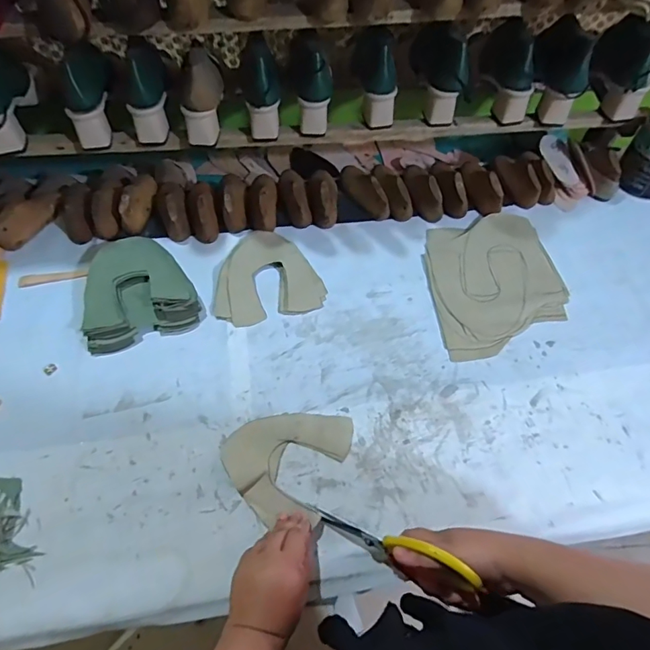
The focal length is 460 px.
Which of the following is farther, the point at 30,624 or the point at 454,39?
the point at 454,39

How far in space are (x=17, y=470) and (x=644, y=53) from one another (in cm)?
112.8

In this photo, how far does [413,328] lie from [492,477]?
0.24 m

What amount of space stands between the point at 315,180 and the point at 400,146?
400 mm

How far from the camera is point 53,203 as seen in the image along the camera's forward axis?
0.83 m

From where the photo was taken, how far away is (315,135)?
0.81 metres

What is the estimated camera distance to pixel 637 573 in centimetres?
39.4

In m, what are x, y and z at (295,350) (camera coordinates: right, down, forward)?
(-0.045, 0.040, 0.713)

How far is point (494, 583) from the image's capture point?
461 millimetres

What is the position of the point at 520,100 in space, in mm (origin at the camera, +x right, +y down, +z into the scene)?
(335, -385, 790)

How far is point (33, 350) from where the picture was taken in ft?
2.30

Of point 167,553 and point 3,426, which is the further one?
point 3,426

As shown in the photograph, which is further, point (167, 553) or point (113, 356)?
point (113, 356)

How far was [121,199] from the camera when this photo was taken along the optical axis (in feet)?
2.60

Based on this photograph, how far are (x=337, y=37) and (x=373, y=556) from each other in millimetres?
1007

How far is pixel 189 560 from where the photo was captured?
55.8cm

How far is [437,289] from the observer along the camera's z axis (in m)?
0.76

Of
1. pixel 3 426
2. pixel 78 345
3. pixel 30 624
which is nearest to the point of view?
pixel 30 624

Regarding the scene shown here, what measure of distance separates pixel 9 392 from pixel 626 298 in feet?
3.17

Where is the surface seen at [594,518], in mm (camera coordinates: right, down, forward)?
(344, 246, 588)

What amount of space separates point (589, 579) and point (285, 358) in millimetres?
454

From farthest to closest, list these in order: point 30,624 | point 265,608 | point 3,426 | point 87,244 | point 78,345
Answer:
point 87,244 → point 78,345 → point 3,426 → point 30,624 → point 265,608

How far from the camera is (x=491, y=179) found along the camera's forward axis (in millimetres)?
827
